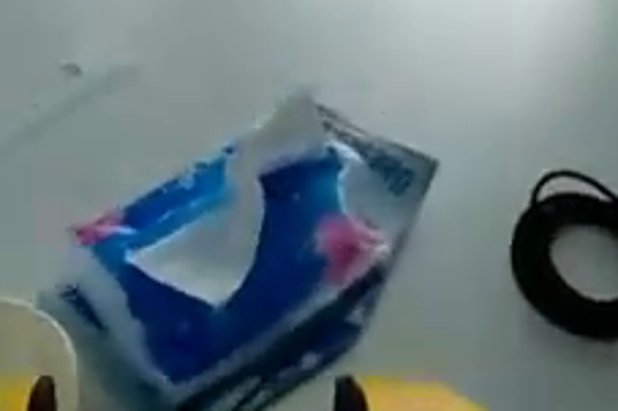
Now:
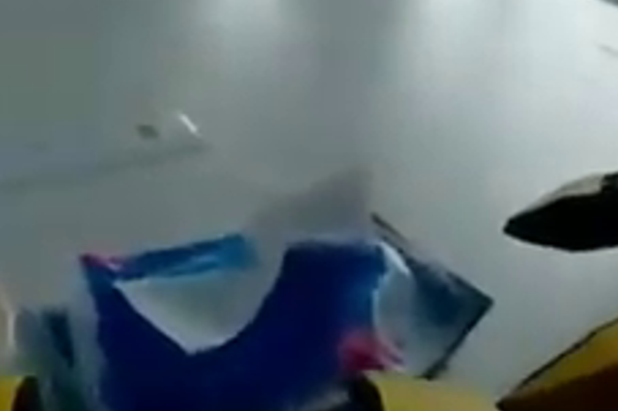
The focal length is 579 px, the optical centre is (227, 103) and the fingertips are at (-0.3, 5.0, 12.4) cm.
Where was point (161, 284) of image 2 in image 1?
[168, 245]
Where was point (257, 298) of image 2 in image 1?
[253, 234]
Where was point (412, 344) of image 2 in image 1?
[380, 220]
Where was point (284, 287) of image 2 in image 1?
[270, 213]
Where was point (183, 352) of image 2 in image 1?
[210, 305]
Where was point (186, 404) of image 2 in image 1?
[219, 341]
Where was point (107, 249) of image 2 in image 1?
[91, 213]
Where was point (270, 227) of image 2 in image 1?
[240, 158]
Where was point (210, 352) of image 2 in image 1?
[232, 297]
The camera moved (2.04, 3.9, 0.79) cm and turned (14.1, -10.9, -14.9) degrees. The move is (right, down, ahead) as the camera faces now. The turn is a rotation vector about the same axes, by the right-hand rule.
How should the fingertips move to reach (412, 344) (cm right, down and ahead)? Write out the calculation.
In image 1: (380, 220)
Lens distortion: too large to triangulate
Depth by eye ≈ 24.5 cm
Right of the camera ≈ 8.7 cm
Down from the camera ≈ 11.3 cm
From the fingertips = (right, down, depth) − fingertips = (8.7, 11.3, 24.5) − (-0.3, 5.0, 12.4) = (9.0, 6.3, 12.1) cm
If I closed now, would that point be between the fingertips? no
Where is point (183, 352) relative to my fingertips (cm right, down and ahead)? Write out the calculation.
In image 1: (210, 305)
Lens distortion: too large to triangulate
Depth by eye ≈ 19.6 cm
Right of the camera ≈ -1.6 cm
Down from the camera ≈ 9.1 cm
From the fingertips = (right, down, depth) − fingertips = (-1.6, 9.1, 19.6) − (-0.3, 5.0, 12.4) = (-1.3, 4.1, 7.2) cm
If I closed now, would that point be between the fingertips? no
